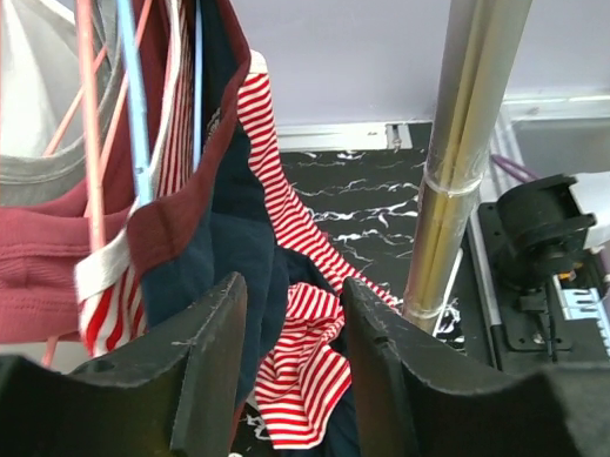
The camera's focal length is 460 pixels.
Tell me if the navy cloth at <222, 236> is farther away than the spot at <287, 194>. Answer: no
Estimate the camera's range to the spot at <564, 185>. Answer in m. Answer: 0.449 m
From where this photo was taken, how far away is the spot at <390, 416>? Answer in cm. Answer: 7.8 cm
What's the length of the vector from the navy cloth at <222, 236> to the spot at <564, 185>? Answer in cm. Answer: 34.0 cm
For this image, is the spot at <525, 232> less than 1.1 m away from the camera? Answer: yes
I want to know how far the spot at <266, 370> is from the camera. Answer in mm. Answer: 471 mm
